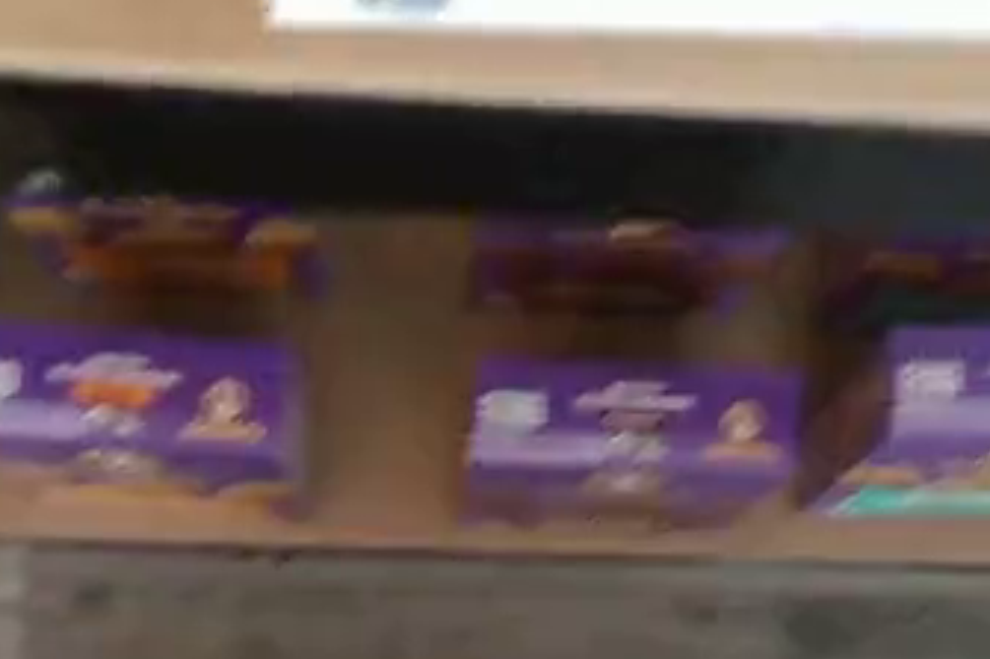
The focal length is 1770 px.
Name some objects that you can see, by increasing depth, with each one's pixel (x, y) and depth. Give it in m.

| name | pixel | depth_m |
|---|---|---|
| purple box | [548, 438] | 0.743 |
| purple box | [113, 243] | 0.862 |
| purple box | [536, 267] | 0.878 |

